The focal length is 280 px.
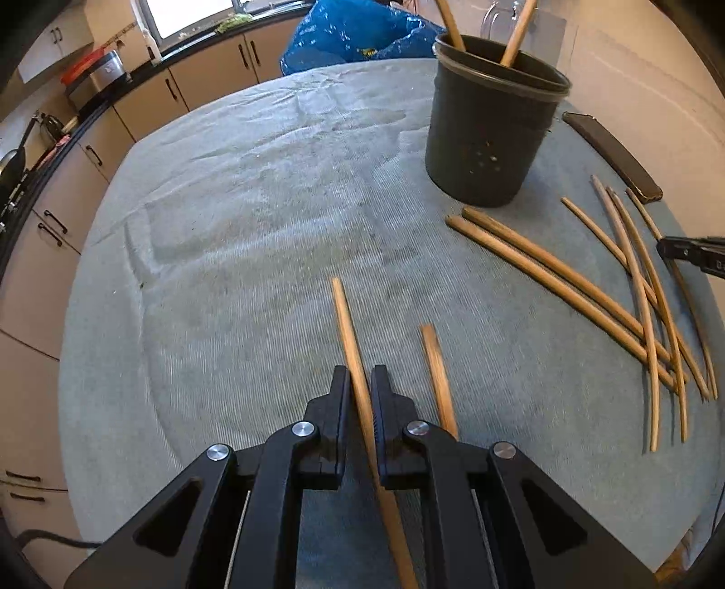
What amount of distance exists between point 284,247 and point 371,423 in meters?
0.109

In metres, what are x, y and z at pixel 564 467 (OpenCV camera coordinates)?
(0.104, 0.085, 0.095)

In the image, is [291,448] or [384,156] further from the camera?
[384,156]

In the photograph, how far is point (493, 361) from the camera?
0.405 feet

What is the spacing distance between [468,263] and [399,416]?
99mm

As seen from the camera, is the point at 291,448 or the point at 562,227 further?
the point at 562,227

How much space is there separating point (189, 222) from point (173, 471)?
0.172 m

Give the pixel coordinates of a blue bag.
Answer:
(357, 32)

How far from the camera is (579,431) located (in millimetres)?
102

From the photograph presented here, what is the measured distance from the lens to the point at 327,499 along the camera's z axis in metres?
0.102

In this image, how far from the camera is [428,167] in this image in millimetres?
174

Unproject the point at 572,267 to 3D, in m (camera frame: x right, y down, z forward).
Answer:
(0.138, -0.023, 0.142)

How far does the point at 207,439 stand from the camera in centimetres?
11.4

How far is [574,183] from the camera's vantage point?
175 mm

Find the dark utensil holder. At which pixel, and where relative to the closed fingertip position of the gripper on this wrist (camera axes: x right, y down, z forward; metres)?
(491, 132), offset (0.069, -0.124, -0.016)

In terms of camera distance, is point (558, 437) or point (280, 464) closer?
point (280, 464)

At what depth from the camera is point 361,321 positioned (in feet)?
0.448

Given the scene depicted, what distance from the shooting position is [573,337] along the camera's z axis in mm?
124

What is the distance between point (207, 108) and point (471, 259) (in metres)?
0.397

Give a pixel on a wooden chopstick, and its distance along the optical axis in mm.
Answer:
(347, 326), 134 mm
